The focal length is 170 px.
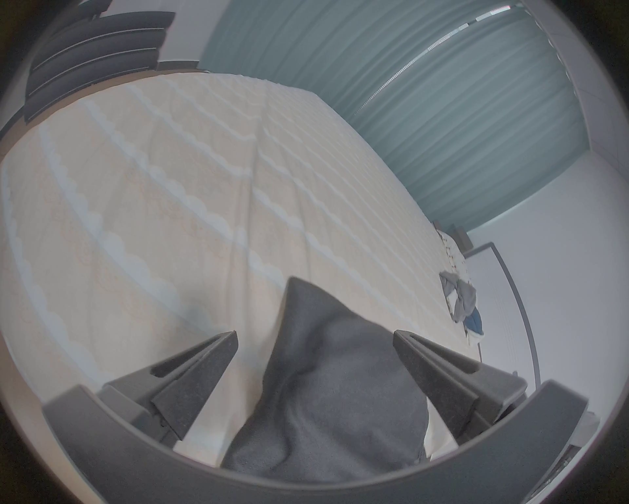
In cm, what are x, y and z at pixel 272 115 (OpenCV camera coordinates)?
(-9.4, -31.3, 32.0)

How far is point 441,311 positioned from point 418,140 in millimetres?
1336

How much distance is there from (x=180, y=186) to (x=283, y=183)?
0.450ft

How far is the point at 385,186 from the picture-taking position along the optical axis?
668mm

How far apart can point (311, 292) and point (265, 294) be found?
0.045 m

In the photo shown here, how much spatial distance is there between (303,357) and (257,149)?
27.7 cm

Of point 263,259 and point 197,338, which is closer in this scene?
point 197,338

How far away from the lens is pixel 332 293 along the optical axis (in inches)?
8.03

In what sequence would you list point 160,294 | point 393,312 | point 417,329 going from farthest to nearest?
point 417,329
point 393,312
point 160,294

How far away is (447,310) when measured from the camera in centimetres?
56.4

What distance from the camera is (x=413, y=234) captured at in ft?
2.032

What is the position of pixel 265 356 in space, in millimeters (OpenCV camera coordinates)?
(-39, 86, 124)

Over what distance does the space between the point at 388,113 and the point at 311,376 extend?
1.593 meters

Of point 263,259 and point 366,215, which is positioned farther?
point 366,215

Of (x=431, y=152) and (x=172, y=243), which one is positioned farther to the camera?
(x=431, y=152)

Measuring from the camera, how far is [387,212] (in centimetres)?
49.5

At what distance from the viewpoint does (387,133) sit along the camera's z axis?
1.133m

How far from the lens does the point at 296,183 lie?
0.253 m

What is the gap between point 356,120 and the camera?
1130mm

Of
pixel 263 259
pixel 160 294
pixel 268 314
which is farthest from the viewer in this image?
pixel 263 259

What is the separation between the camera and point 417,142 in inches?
43.60

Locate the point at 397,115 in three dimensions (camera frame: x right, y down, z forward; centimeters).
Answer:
(65.5, -105.6, 101.5)

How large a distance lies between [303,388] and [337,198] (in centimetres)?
30.2
